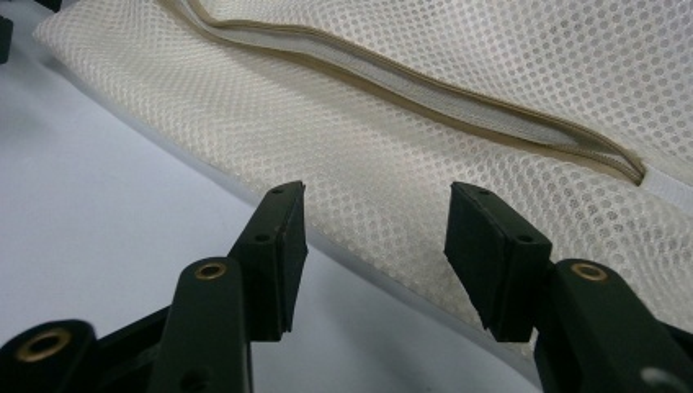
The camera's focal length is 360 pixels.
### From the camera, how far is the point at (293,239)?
83 millimeters.

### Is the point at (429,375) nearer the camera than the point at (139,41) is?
Yes.

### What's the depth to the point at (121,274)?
125 millimeters.

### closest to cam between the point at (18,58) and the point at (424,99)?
The point at (424,99).

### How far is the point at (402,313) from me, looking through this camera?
115 millimeters.

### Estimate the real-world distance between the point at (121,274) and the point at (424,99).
132 millimeters.

